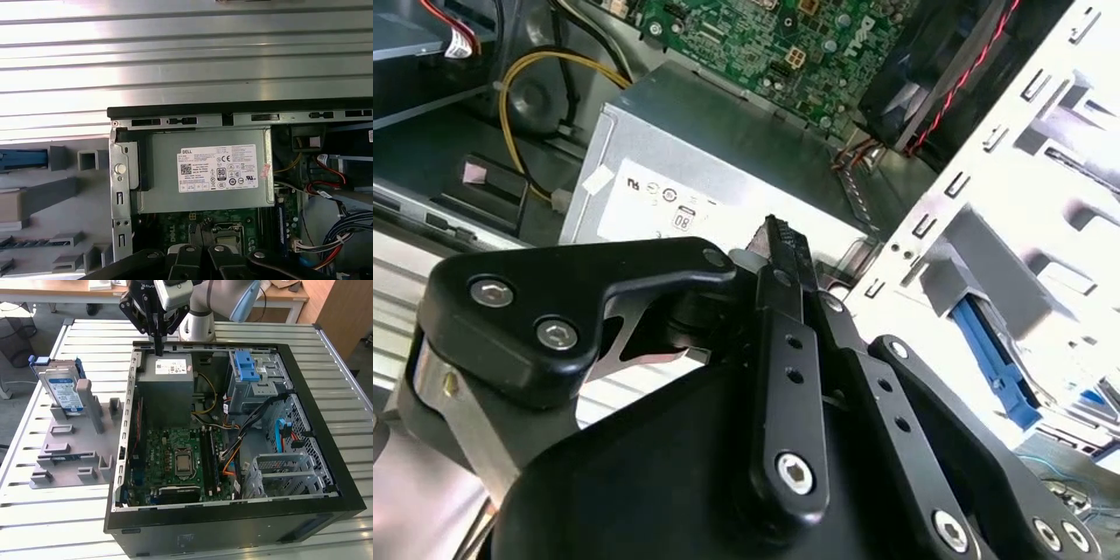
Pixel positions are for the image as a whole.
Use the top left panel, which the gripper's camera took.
From the image, the width of the power-supply box at pixel [204, 175] is estimated at 7.6 centimeters.
Along its longest axis, the power-supply box at pixel [204, 175] measures 11.5 centimeters.
Seen from the camera, the power-supply box at pixel [204, 175] lies at a depth of 22.2 centimeters.
